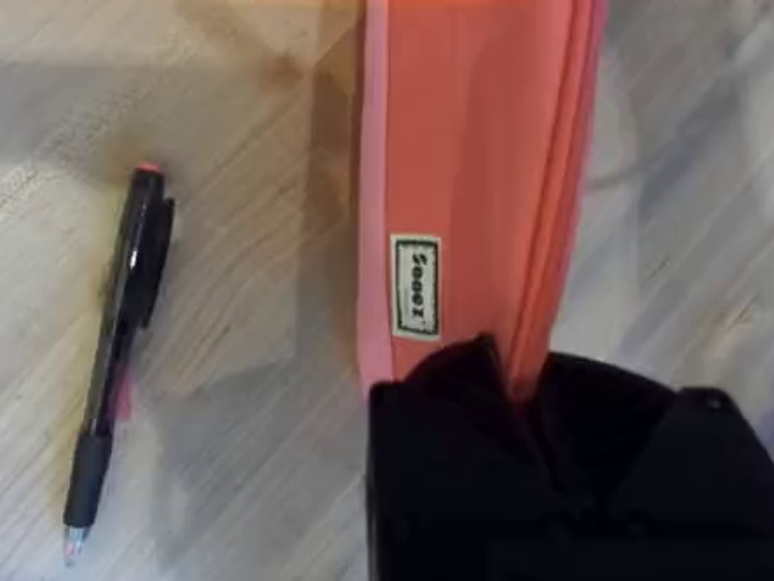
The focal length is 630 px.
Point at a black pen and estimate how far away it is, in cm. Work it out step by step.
Position in the image: (121, 356)
Edge pixels: (83, 542), (157, 167)
Apparent size = sqrt((157 - 83)^2 + (542 - 167)^2) = 382 px
True size: about 13.7 cm
Distance from the camera = focal length * true size / apparent size = 630 * 13.7 / 382 = 22.6 cm
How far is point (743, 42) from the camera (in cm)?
31.5
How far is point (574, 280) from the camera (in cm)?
30.0
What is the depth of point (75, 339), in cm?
22.4
